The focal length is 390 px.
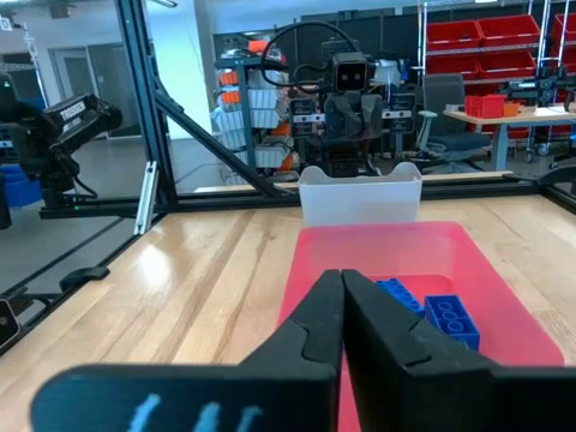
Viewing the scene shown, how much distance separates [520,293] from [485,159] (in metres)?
3.923

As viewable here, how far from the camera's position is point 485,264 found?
0.344 m

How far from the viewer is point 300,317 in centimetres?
7.5

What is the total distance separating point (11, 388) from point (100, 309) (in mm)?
123

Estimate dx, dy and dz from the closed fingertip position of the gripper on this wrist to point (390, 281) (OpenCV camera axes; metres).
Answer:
(0.095, 0.051, 0.302)

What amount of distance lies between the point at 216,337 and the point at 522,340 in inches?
10.45

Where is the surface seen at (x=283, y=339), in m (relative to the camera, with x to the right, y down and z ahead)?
(-0.001, 0.021, 0.066)

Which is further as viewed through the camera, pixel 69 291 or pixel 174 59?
pixel 174 59

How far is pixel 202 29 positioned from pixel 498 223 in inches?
192.21

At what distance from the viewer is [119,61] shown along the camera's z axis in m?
4.568

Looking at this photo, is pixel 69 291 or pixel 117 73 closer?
pixel 69 291

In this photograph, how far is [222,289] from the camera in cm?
47.5

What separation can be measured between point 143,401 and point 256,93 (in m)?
2.917

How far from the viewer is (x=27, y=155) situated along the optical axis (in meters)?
0.733

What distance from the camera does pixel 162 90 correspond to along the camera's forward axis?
28.89 inches

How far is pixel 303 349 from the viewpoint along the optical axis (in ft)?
0.203

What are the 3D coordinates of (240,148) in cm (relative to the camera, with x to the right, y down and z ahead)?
(-34.9, -50.3, 290.8)

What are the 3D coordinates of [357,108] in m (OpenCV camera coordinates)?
(0.097, -0.151, 0.543)

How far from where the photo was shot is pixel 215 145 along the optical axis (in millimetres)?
733

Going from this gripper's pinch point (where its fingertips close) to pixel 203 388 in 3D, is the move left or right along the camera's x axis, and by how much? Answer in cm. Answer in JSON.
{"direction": "left", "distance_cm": 2.2}

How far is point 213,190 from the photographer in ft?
2.961

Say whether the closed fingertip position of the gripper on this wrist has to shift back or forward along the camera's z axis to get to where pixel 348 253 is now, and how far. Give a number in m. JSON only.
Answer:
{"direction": "forward", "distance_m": 0.354}

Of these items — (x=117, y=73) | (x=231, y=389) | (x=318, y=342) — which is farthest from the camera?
(x=117, y=73)

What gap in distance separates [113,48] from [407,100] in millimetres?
4726

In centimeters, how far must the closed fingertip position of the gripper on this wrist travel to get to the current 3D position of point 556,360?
19.9

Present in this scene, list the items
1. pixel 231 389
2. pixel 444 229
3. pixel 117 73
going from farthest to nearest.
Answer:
pixel 117 73
pixel 444 229
pixel 231 389

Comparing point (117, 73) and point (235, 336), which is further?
point (117, 73)
